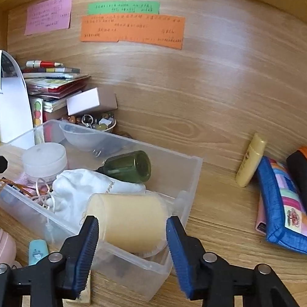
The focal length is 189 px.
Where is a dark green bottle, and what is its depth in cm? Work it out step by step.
Position in the image: (131, 166)
Edges: (100, 167), (151, 167)
Size in the image = 151 − 100 = 51 px
Actual size ≈ 6.9 cm
Distance from the camera = focal length × actual size / size in the image = 189 × 6.9 / 51 = 25.6 cm
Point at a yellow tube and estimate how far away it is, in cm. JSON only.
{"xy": [250, 160], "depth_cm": 28.1}
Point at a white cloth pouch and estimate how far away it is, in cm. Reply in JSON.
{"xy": [85, 189], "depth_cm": 19.9}
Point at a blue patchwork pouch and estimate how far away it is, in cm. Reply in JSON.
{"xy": [284, 204], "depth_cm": 19.1}
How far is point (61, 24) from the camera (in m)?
0.296
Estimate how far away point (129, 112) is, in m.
0.370
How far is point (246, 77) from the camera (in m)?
0.250
